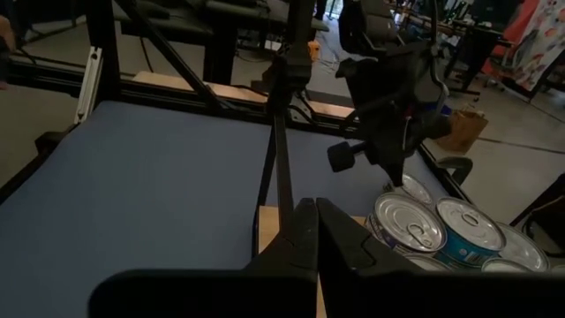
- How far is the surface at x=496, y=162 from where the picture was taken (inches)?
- 108.0 inches.
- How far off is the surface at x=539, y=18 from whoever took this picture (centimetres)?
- I'd say 465.0 centimetres.
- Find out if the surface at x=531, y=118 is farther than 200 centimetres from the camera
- yes
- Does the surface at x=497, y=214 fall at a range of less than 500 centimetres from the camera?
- yes
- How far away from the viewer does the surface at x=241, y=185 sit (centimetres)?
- It's about 47.0 centimetres away.
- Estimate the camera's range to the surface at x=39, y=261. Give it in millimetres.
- Around 304 millimetres.
